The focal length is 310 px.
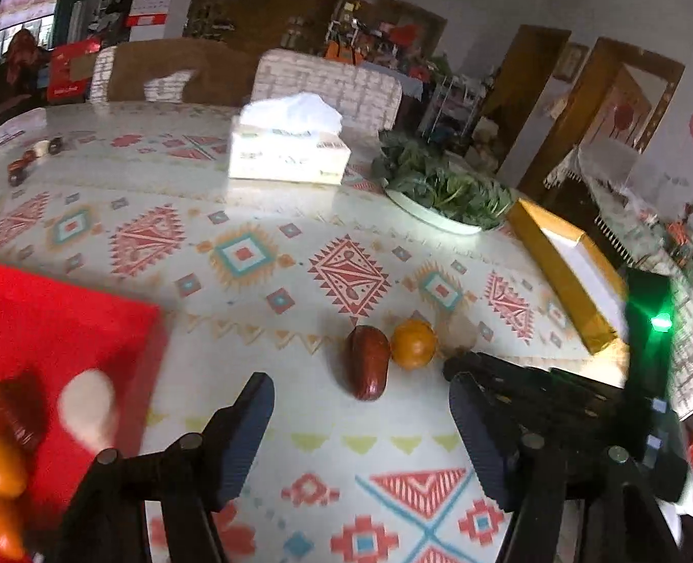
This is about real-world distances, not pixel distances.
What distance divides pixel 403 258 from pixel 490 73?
4.14 metres

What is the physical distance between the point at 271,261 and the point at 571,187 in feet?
6.00

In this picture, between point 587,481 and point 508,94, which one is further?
point 508,94

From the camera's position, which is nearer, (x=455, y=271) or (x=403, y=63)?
(x=455, y=271)

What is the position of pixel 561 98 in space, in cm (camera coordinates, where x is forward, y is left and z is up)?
(191.7, -183.7, 163.9)

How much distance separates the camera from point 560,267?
367 millimetres

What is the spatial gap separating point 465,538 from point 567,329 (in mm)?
295

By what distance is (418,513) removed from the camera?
140 mm

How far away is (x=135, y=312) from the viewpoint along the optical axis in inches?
5.88

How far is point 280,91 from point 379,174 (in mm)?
518

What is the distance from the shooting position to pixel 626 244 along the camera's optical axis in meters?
1.02

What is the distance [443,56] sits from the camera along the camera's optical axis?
3.48 metres

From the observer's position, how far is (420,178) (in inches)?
14.62

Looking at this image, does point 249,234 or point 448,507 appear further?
point 249,234

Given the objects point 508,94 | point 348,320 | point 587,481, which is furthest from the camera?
point 508,94

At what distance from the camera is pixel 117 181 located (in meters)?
0.27

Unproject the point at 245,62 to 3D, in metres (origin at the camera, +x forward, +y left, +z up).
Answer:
(0.659, 0.277, 0.585)

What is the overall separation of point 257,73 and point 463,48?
4.30 metres

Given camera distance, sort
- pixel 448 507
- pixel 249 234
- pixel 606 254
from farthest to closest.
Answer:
1. pixel 606 254
2. pixel 249 234
3. pixel 448 507

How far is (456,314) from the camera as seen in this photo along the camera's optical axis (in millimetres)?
274

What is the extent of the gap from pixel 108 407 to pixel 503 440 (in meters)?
0.16

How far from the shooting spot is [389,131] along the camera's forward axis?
16.70 inches

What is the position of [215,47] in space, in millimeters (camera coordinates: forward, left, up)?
(593, 346, 608)
